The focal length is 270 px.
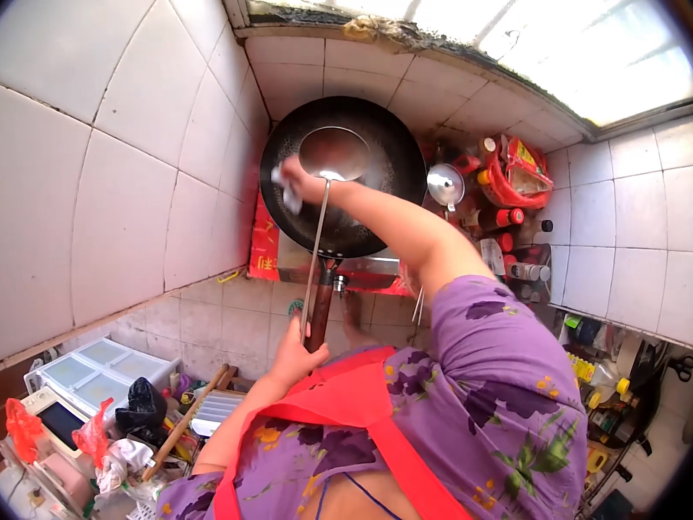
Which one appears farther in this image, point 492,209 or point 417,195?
point 492,209

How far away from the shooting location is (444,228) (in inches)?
13.69

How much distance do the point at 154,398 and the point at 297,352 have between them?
29.77 inches

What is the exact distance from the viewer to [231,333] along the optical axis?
1.214 m

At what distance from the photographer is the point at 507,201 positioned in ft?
1.802

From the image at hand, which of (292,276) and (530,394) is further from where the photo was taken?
(292,276)

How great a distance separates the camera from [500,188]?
562mm

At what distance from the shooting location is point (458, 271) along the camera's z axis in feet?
1.045

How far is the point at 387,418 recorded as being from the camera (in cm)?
22.0

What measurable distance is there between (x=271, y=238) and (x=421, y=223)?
18.12 inches

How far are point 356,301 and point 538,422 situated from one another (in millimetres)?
1181

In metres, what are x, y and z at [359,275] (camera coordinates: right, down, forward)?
(0.032, 0.039, 0.647)

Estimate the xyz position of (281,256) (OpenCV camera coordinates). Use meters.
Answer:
(-0.153, -0.008, 0.618)

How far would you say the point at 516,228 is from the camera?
26.46 inches

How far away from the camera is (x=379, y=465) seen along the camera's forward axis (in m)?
0.176

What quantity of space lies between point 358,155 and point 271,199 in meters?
0.204

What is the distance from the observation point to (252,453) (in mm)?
229

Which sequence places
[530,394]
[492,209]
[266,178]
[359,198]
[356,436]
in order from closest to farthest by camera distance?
[530,394]
[356,436]
[359,198]
[266,178]
[492,209]

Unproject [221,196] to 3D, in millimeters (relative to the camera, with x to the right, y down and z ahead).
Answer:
(-219, -112, 423)

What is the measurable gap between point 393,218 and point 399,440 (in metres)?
0.296

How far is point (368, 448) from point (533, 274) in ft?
2.025

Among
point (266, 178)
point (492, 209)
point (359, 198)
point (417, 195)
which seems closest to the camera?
point (359, 198)

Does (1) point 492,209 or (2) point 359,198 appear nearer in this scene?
(2) point 359,198
